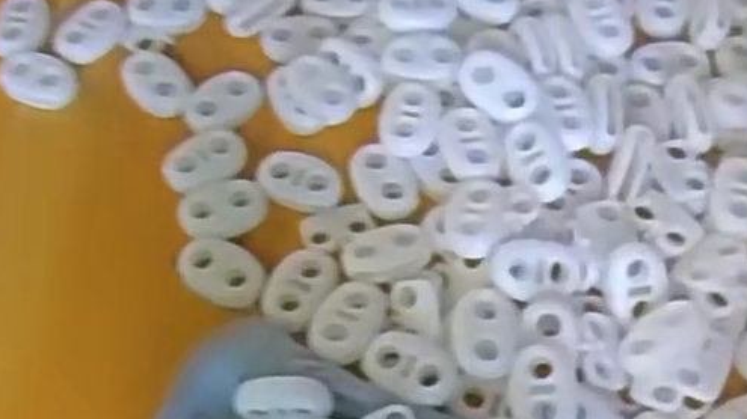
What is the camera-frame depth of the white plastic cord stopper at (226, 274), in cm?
25.3
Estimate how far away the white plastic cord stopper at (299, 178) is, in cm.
26.4
